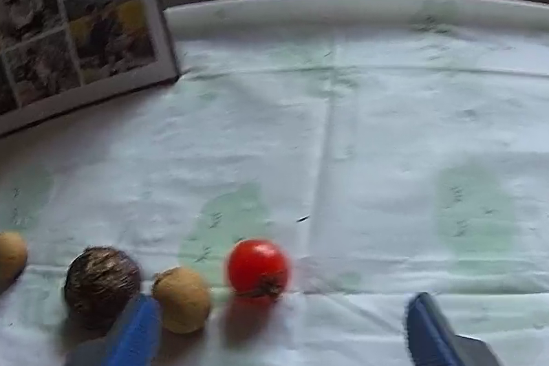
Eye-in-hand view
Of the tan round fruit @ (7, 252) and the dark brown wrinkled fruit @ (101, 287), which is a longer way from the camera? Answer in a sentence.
As for the tan round fruit @ (7, 252) and the dark brown wrinkled fruit @ (101, 287), the farther away is the tan round fruit.
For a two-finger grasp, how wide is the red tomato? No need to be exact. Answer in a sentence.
The physical width of the red tomato comes out to 3 centimeters.
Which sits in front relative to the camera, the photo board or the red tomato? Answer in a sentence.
Between the photo board and the red tomato, the lens is nearest to the red tomato.
